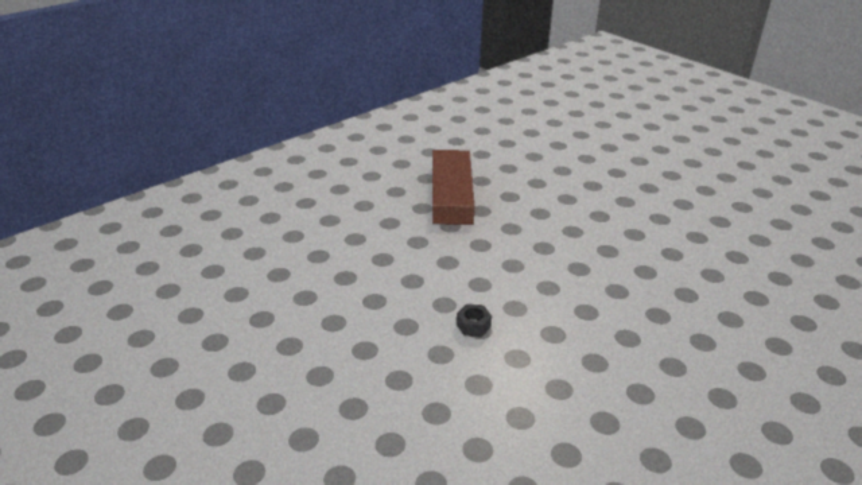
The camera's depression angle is 35 deg.
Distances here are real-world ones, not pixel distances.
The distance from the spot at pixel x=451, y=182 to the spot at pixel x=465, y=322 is 207 mm.
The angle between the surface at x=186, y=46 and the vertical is 0 deg.
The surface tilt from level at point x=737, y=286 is 0 deg.
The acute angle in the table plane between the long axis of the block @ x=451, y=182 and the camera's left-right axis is 90 deg.
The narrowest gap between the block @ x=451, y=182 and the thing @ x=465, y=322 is 138 mm.
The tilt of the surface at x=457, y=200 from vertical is 87 deg.
